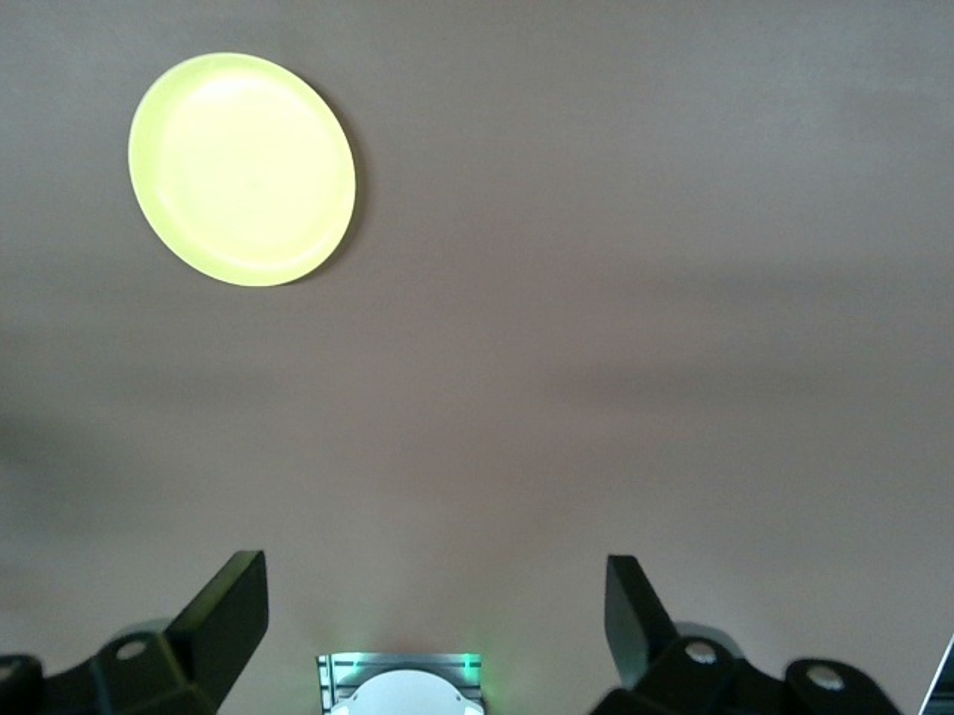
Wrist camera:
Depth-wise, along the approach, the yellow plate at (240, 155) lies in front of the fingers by 14 in.
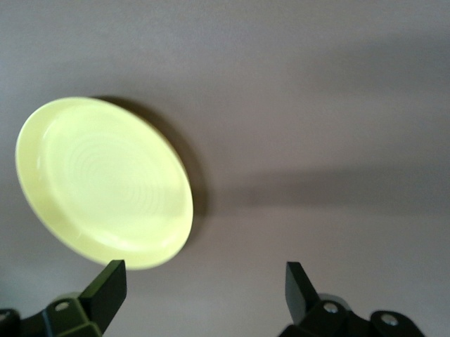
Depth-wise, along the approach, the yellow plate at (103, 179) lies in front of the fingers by 4 in.
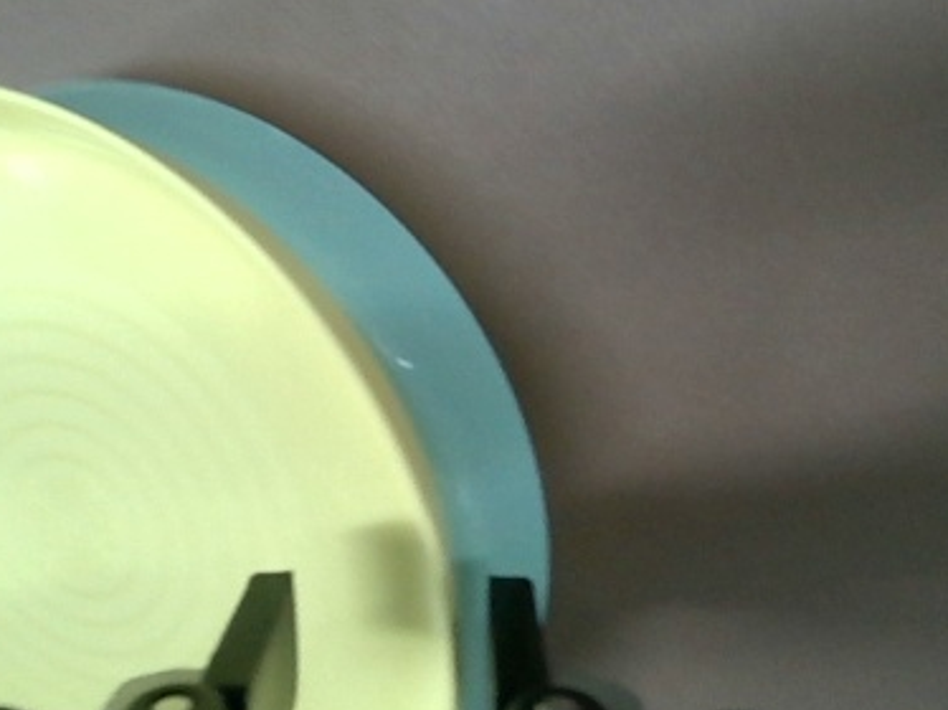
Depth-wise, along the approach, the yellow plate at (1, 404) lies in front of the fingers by 2 in.
